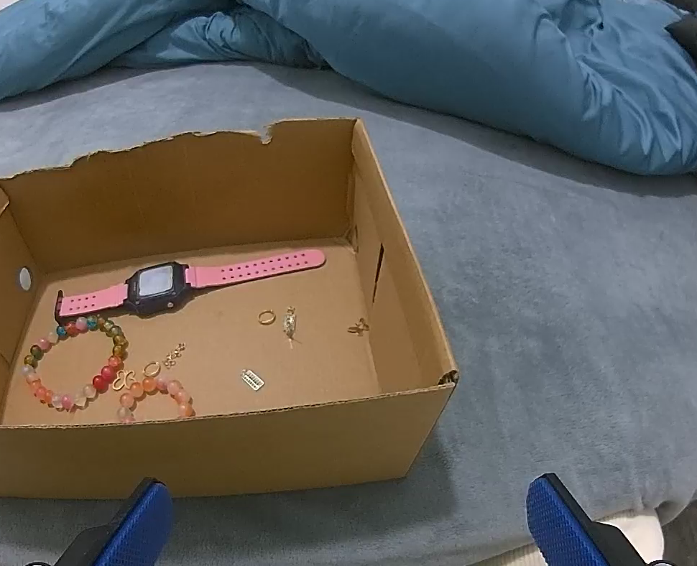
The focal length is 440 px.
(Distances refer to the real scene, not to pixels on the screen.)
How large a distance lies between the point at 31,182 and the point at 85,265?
0.095 metres

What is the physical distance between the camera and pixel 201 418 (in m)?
0.145

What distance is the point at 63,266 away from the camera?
338mm

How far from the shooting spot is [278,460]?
185 millimetres

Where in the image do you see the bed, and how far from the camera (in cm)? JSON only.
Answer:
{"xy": [592, 321], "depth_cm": 32.5}

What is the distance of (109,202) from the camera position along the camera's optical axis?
1.015ft

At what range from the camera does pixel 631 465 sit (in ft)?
0.749

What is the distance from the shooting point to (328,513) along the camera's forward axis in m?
0.220

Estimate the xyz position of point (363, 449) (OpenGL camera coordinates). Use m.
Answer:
(0.007, -0.074, -0.189)

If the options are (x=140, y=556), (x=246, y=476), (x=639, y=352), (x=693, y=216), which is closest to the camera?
(x=140, y=556)

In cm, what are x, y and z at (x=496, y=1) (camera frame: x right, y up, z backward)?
(14.8, 30.1, -37.5)

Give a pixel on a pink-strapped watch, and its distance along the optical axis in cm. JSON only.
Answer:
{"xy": [157, 290], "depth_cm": 31.0}

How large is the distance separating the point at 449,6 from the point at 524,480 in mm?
443

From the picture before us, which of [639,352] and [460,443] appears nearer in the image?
[460,443]

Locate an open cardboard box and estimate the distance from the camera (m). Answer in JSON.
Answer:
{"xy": [168, 457], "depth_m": 0.170}

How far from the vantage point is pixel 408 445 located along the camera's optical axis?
19.6cm

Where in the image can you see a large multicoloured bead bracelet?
(82,364)

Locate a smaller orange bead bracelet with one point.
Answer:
(157, 396)

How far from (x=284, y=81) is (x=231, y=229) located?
366mm

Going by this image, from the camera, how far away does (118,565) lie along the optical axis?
6.8 centimetres

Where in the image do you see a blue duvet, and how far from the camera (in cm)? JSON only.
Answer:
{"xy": [376, 12], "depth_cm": 42.8}

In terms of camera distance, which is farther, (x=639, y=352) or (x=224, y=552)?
(x=639, y=352)

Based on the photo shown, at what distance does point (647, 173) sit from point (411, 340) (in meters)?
0.465
